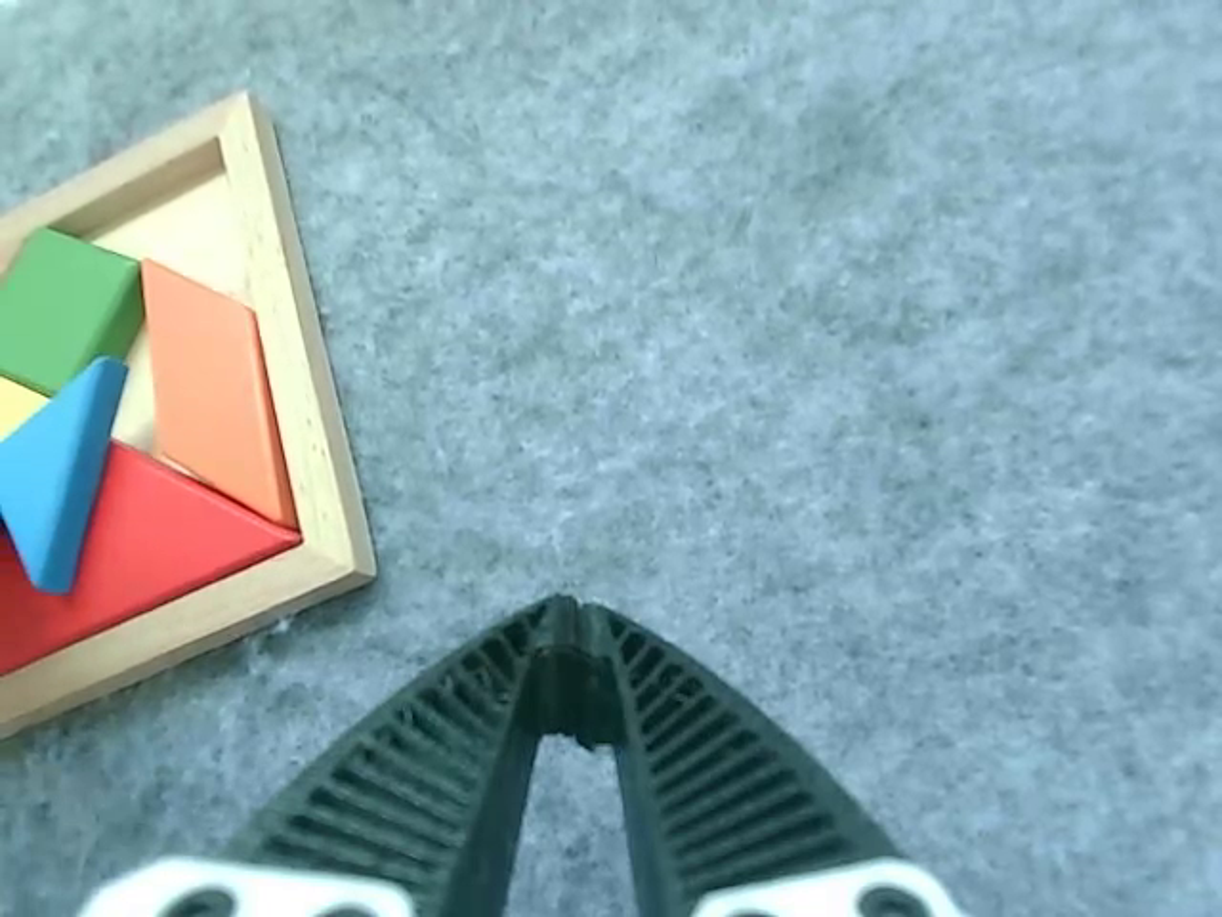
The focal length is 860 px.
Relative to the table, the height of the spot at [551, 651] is 4 centimetres.
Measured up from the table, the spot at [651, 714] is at 5 centimetres.
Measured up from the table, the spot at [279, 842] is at 7 centimetres.
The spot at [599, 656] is 4 centimetres above the table.
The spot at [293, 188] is 0 centimetres above the table.
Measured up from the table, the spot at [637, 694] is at 4 centimetres.
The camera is 15 centimetres above the table.
